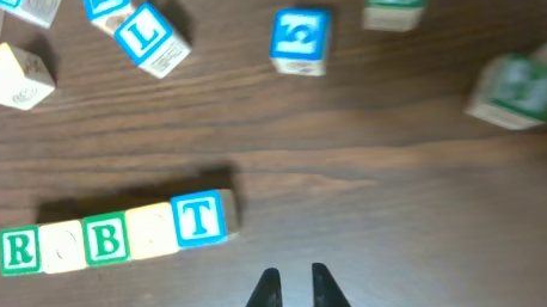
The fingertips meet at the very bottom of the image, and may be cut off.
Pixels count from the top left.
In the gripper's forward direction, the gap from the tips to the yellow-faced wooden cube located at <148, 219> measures 12.3cm.
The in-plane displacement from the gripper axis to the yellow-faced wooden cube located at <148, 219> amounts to 8.2cm left and 5.8cm down.
